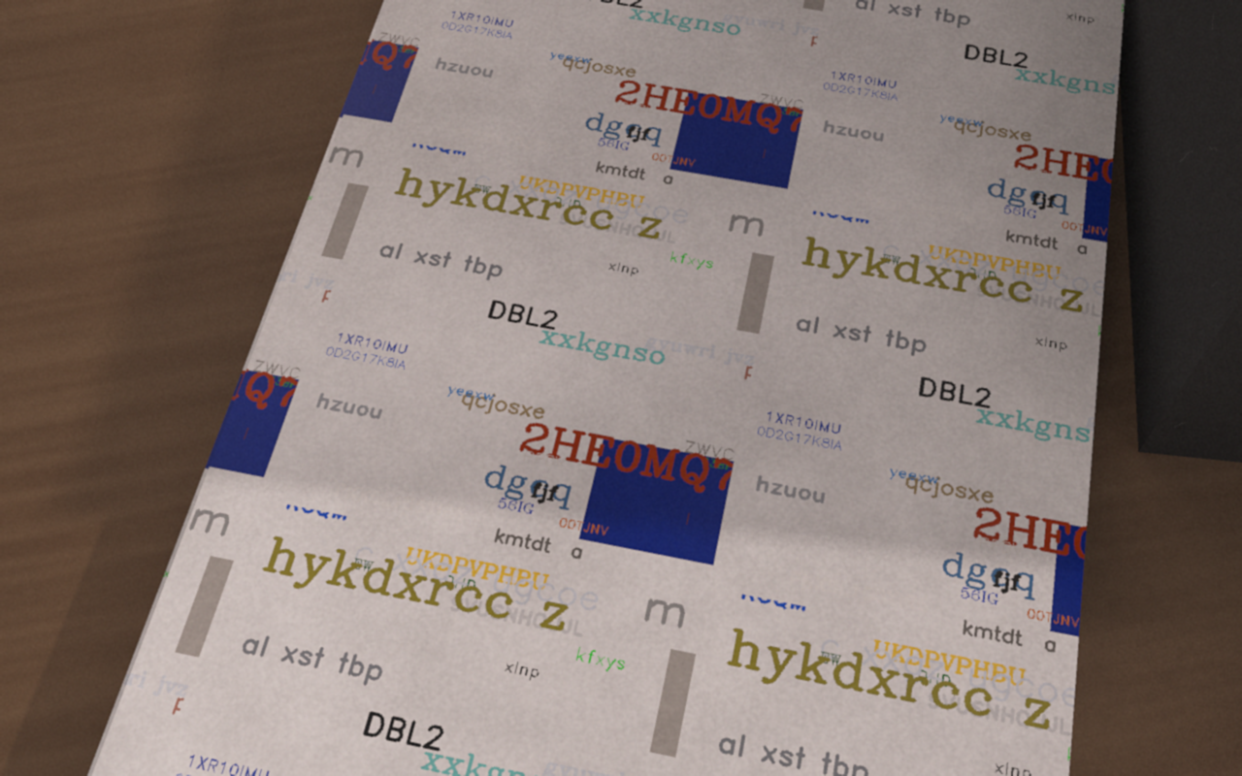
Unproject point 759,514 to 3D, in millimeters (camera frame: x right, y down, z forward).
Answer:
(21, 20, 233)

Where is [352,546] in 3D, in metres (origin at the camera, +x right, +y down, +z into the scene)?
(-0.041, 0.024, 0.231)

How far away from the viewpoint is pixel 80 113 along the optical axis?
0.29 m

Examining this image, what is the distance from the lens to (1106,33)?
0.28m

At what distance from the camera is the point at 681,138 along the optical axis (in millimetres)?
268

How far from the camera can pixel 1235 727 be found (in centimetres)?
23.0

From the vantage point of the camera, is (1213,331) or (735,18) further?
(735,18)

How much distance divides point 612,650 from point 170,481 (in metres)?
0.08

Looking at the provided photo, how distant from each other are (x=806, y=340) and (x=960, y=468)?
33 millimetres

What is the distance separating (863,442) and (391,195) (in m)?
0.09

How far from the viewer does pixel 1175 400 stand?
0.24 m

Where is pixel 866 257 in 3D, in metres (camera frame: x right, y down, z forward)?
(0.042, -0.022, 0.256)

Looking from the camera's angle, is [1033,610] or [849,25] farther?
[849,25]

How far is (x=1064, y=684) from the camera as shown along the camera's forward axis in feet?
0.72

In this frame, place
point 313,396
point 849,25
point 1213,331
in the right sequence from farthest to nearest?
point 849,25
point 313,396
point 1213,331

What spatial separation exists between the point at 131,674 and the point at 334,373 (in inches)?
2.23

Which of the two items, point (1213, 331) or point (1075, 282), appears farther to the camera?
point (1075, 282)

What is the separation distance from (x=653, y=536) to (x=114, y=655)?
3.43 inches

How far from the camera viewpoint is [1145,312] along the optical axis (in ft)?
0.84

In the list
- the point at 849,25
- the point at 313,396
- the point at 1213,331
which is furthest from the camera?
the point at 849,25

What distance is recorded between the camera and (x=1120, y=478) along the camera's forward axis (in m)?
0.25

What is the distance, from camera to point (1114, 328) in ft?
0.86

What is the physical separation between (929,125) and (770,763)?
0.12 meters
